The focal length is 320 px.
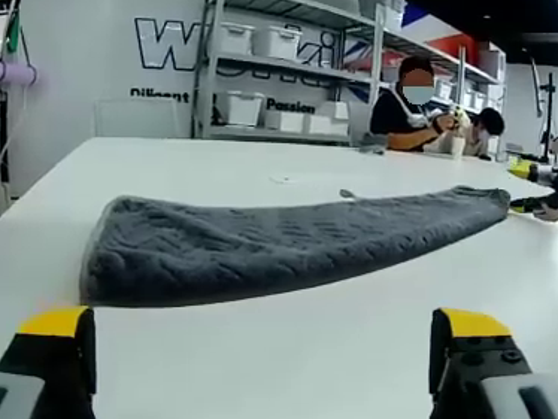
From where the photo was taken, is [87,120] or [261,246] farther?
[87,120]

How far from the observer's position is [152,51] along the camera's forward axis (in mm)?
2310

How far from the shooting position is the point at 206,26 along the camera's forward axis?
240.4 cm

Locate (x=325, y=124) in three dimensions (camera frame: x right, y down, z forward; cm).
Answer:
(40.6, -72.4, 261.5)

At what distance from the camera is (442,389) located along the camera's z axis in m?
0.070

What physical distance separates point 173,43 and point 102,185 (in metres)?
2.448

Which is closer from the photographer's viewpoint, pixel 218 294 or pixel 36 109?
pixel 218 294

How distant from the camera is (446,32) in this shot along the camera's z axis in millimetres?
3804

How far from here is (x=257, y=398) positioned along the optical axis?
149 millimetres

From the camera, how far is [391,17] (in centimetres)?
256.5

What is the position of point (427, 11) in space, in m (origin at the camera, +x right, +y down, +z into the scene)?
(2.187, -2.774, 3.499)

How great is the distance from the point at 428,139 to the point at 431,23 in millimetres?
3471

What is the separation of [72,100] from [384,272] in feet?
8.850

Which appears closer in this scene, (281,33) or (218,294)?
(218,294)

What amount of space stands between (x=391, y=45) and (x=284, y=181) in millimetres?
3249

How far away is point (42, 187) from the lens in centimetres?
40.4

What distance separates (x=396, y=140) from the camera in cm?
158.8
